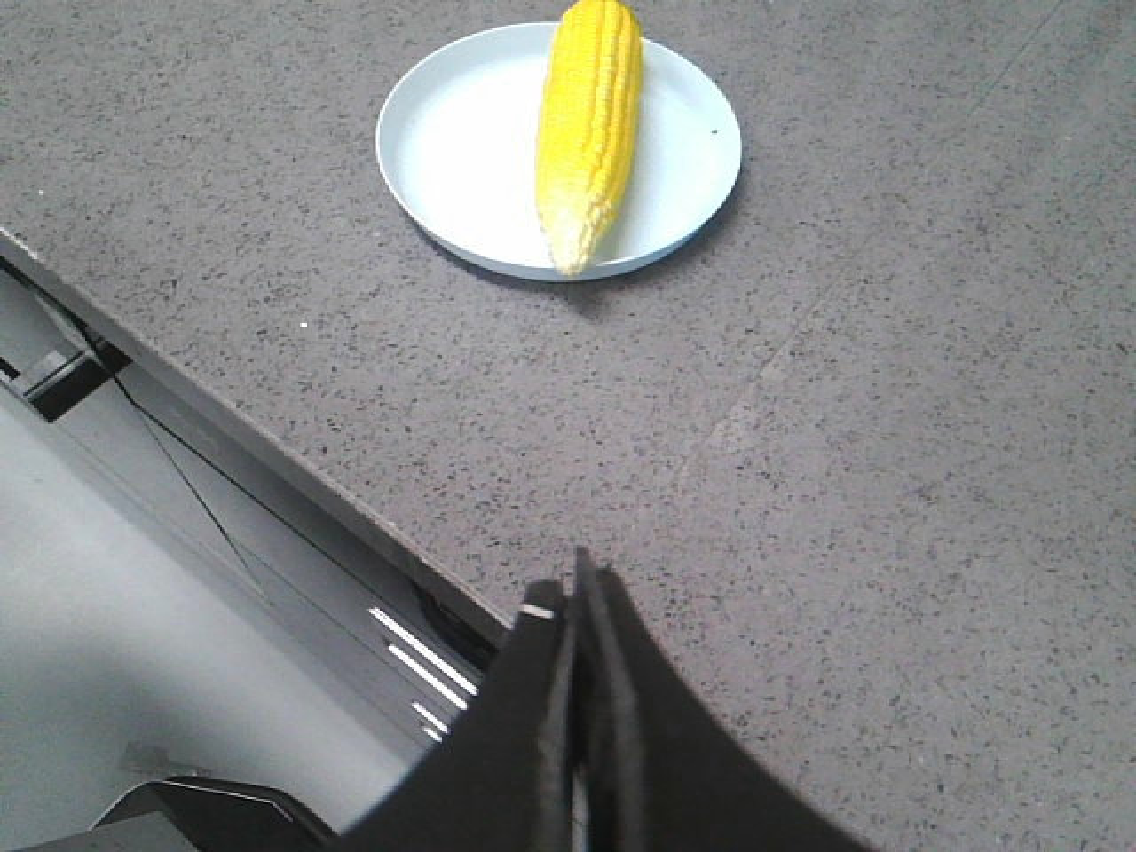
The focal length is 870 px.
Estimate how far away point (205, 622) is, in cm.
121.7
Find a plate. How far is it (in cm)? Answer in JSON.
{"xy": [455, 132], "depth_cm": 46.5}
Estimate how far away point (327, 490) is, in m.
0.357
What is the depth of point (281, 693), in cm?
116.8
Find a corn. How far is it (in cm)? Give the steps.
Position in the image: (590, 107)
Edge pixels: (538, 131), (635, 142)
Size in the image = √((635 - 538)² + (142 - 131)²) = 98 px
Actual size ≈ 4.6 cm
Distance from the camera = focal length × actual size / size in the image = 870 × 4.6 / 98 = 40.8 cm
